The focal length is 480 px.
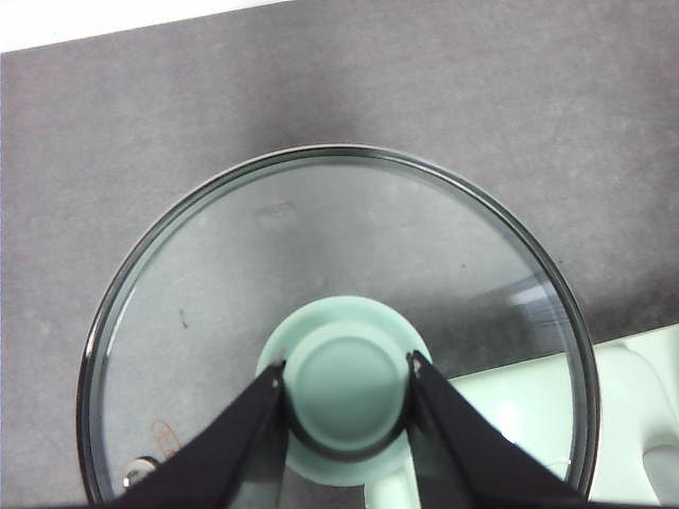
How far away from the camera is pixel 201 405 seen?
364 mm

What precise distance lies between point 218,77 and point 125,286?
13.52 inches

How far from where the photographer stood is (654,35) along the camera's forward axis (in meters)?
0.464

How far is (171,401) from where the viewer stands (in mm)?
364

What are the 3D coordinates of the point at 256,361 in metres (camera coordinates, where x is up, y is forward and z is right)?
(-0.082, 0.373, -0.071)

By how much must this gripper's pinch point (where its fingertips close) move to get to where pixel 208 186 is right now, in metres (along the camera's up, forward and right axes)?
(0.052, 0.030, -0.045)

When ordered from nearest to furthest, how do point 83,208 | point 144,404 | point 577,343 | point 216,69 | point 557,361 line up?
1. point 577,343
2. point 557,361
3. point 144,404
4. point 83,208
5. point 216,69

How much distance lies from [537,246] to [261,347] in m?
0.263

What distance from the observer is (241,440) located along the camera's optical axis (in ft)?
0.272

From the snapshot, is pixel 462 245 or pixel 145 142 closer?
pixel 462 245

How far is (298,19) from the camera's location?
1.512 feet

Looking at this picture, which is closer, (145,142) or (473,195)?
(473,195)

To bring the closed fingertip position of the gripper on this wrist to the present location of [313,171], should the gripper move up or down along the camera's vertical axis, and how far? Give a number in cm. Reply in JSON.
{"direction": "up", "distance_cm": 5.8}

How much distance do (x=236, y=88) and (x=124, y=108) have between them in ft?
0.326

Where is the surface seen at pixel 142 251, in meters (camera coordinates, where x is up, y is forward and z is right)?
(0.001, 0.148, -0.063)

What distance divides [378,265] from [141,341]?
0.192 metres

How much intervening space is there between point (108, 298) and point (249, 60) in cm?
35.6

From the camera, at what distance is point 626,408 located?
28.1 centimetres

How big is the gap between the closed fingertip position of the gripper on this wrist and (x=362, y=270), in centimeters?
26.4

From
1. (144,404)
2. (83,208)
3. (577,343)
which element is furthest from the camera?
(83,208)

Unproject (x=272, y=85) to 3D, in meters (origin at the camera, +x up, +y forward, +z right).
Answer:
(0.155, 0.440, -0.069)

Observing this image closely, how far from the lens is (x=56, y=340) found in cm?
37.2

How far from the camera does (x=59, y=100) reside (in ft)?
1.416

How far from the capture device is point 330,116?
0.432m

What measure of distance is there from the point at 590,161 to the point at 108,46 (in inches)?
17.67

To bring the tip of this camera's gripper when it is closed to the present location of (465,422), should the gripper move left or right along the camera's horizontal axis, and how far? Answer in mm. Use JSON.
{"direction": "right", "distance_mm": 20}

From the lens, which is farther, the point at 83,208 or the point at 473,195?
the point at 83,208
